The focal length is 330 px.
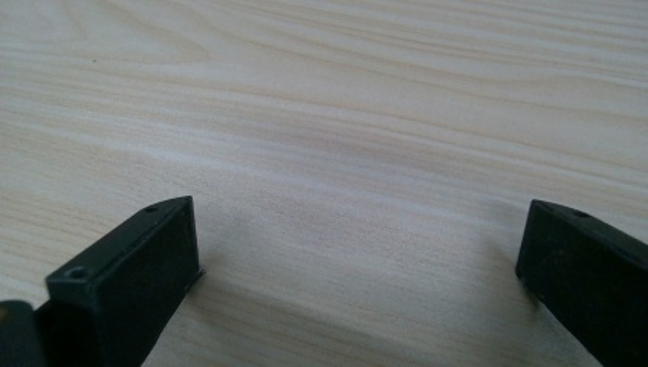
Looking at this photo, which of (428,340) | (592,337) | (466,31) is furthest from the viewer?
(466,31)

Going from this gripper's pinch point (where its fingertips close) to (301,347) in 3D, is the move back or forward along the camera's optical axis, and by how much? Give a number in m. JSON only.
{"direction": "back", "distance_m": 0.022}

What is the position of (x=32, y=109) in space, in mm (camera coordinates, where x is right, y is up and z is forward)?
(-109, 28, 124)

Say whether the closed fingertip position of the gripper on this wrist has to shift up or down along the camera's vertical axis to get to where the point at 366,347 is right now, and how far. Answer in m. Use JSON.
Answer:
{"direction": "down", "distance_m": 0.038}

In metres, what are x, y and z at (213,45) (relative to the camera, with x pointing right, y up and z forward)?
(-0.047, 0.058, 0.140)

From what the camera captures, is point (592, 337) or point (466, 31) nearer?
point (592, 337)

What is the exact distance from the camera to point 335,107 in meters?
0.125

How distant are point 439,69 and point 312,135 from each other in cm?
6.0

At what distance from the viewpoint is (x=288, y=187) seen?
111 millimetres

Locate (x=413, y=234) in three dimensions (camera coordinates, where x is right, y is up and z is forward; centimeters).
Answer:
(2.8, -1.6, 10.4)

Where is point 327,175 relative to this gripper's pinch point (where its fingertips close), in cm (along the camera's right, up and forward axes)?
(-0.7, 0.9, 0.1)

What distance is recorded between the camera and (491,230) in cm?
10.5

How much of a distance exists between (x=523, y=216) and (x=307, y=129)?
0.256 ft

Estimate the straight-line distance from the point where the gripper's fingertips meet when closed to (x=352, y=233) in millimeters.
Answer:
12

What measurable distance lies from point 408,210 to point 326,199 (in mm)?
27

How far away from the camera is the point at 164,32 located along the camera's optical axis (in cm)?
14.3

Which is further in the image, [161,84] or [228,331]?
[161,84]

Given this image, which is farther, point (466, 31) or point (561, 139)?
point (466, 31)

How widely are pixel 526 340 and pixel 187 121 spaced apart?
0.424ft

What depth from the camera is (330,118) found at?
0.123 meters

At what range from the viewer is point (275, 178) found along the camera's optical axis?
0.112m

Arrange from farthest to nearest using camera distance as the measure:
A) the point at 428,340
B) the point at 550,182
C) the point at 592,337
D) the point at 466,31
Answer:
1. the point at 466,31
2. the point at 550,182
3. the point at 428,340
4. the point at 592,337

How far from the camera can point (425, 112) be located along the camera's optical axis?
0.124 meters

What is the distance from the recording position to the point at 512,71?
0.438 ft

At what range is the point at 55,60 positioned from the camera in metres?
0.136

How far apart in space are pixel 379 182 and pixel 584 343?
0.214 feet

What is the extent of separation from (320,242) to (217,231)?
0.032 metres
